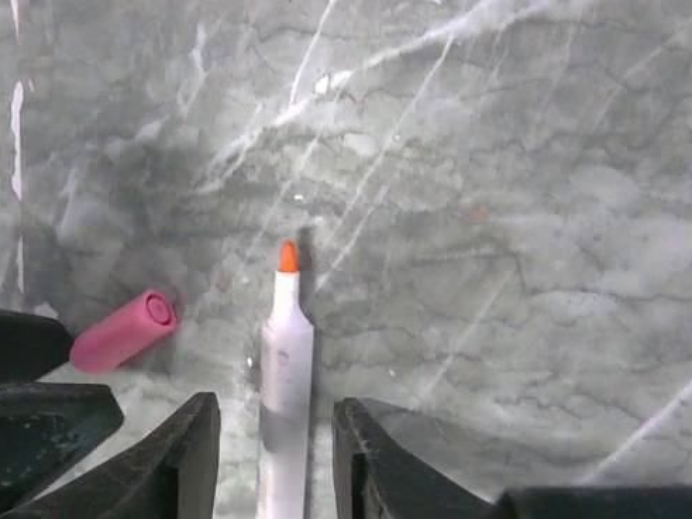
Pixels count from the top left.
does the white pen fall within 2 cm of gripper tips
Return a boolean.
=> True
